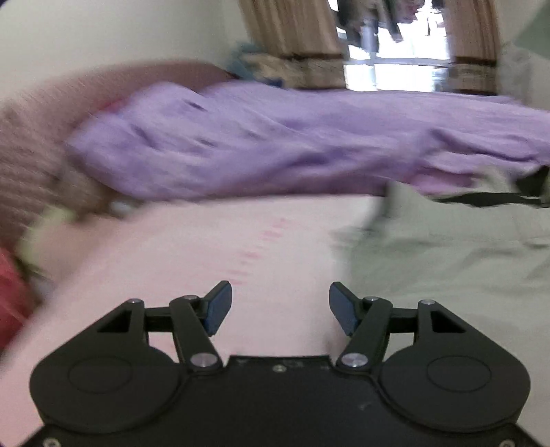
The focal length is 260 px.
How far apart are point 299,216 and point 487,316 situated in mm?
235

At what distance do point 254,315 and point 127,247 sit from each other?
0.246 m

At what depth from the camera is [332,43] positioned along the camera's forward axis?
5.672 feet

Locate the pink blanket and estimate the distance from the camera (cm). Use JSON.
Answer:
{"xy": [193, 254], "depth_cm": 28.7}

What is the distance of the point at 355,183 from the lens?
1.103ft

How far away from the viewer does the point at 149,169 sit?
455 mm

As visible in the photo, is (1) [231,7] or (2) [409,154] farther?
(1) [231,7]

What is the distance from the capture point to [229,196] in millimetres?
401

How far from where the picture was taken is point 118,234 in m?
0.367

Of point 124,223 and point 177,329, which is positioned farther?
point 124,223

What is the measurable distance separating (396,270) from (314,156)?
0.222m

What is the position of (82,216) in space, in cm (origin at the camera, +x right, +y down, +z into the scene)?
(-48.9, -1.9, 49.1)

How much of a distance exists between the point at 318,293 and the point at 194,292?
0.118 meters

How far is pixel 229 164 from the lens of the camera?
1.276 ft

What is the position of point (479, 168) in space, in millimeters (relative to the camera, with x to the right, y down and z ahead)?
(271, -75, 268)

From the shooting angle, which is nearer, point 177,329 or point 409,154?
point 177,329

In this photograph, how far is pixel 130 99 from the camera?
0.701 metres

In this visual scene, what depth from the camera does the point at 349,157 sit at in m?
0.339
